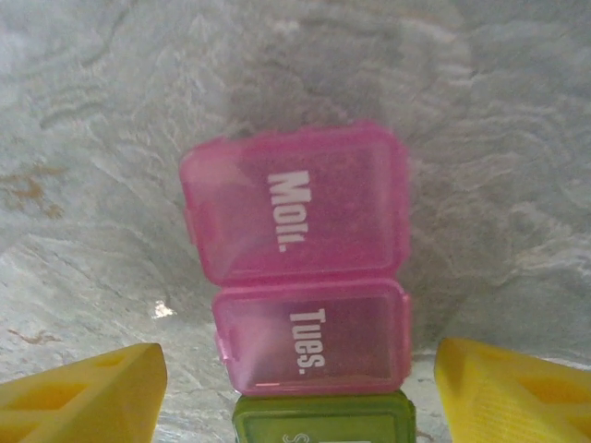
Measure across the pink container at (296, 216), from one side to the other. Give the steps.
Actual span ≈ 4.3 cm
Edges: (206, 274), (407, 253)
Span in the image = √((407 − 206)² + (274 − 253)²) = 202 px
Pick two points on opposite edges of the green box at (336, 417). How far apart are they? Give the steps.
Actual span ≈ 4.3 cm
Edges: (233, 417), (415, 417)
Span in the image = 415 − 233 = 182 px
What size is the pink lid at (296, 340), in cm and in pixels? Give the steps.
Actual span ≈ 4.3 cm
Edges: (218, 346), (409, 333)
Span in the image = √((409 − 218)² + (346 − 333)²) = 191 px
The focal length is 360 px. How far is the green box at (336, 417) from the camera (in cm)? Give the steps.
Depth = focal length × actual span ÷ span in the image = 360 × 4.3 ÷ 182 = 8.5 cm
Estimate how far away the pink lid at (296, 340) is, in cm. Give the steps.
Depth = focal length × actual span ÷ span in the image = 360 × 4.3 ÷ 191 = 8.1 cm
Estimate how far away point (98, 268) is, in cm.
9.9
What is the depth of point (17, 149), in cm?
8.8
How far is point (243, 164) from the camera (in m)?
0.067
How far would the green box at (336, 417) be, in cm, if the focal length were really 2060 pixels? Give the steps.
Depth = focal length × actual span ÷ span in the image = 2060 × 4.3 ÷ 182 = 48.7 cm
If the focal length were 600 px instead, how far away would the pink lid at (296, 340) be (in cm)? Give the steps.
Depth = focal length × actual span ÷ span in the image = 600 × 4.3 ÷ 191 = 13.5 cm
